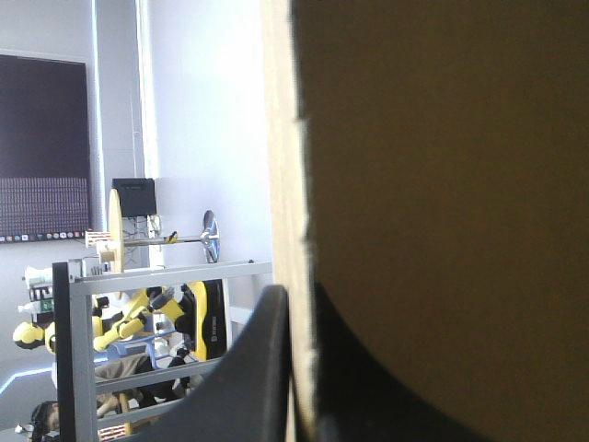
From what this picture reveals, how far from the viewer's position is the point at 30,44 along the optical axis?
400.2 cm

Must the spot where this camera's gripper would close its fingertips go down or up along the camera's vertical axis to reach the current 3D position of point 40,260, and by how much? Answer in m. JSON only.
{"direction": "down", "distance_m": 0.499}

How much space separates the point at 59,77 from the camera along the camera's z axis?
161.63 inches

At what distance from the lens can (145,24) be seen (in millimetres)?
4452

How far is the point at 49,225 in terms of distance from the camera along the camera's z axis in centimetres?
400.3

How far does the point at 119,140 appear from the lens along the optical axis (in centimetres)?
430.9

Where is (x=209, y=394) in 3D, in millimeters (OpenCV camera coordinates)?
(-13, 30, 70)

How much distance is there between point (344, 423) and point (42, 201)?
14.713ft

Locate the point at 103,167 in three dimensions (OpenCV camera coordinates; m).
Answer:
(-1.728, -0.288, 4.223)

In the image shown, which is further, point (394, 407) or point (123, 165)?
point (123, 165)

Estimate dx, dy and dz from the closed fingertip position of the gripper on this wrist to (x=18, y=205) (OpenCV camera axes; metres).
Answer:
(-2.308, 0.032, 3.781)

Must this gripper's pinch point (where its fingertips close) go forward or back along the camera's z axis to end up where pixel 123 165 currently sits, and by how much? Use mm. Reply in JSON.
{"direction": "forward", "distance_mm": 4194}

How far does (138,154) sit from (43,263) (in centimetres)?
126.6

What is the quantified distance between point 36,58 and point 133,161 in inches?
46.63

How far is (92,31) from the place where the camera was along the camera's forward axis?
4251 millimetres

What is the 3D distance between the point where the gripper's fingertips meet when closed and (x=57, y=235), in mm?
4415

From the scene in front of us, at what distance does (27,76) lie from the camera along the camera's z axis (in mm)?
3975

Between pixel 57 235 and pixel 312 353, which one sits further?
pixel 57 235

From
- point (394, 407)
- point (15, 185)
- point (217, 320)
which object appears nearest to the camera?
point (394, 407)

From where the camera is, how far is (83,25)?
165.84 inches

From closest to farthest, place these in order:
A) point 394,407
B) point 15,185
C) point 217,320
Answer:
point 394,407, point 217,320, point 15,185

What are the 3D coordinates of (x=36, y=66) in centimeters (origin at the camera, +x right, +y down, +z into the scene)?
(-222.1, -115.1, 401.6)

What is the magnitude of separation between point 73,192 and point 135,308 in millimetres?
1547

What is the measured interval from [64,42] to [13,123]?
863 mm

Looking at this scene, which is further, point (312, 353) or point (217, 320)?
point (217, 320)

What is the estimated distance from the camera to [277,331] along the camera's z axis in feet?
0.30

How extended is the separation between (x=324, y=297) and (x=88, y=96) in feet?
15.14
